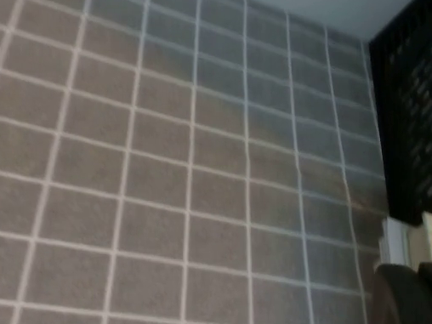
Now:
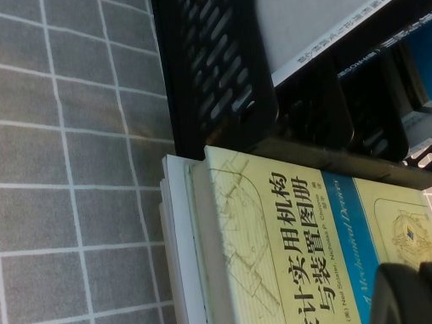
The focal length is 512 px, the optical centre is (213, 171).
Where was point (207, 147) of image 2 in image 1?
[424, 213]
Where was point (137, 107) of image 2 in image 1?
[359, 182]
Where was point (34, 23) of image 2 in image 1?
[285, 114]
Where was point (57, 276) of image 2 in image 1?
[290, 301]
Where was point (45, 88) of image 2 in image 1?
[290, 160]
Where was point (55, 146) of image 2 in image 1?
[294, 204]
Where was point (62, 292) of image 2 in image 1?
[293, 314]
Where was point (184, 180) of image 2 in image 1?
[400, 240]
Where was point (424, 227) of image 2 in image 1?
out of view
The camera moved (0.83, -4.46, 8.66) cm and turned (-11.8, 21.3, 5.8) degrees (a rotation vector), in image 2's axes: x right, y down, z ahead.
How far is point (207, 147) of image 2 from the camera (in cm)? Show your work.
Same point in image 1: (424, 213)
Lens distortion: small
With the camera's turn undone = (424, 213) rotated by (11.8, -21.3, -5.8) degrees = (221, 96)
Shift in y = 96 - 147 = -51 px
Pixels from centre = 96 - 171 = -75 px
Depth = (focal length * move down - pixels from centre * move ahead) / shift = (512 * (-4.46) - (-75) * 8.66) / (-51) = (-2283.52 - (-649.5)) / (-51) = -1634.02 / (-51) = 32.0 cm
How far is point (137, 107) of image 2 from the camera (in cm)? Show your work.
Same point in image 1: (359, 182)
Lens distortion: small
With the camera's turn undone = (359, 182) rotated by (11.8, -21.3, -5.8) degrees = (160, 71)
Shift in y = 71 - 107 = -36 px
Pixels from centre = 71 - 171 = -100 px
Depth = (focal length * move down - pixels from centre * move ahead) / shift = (512 * (-4.46) - (-100) * 8.66) / (-36) = (-2283.52 - (-866)) / (-36) = -1417.52 / (-36) = 39.4 cm
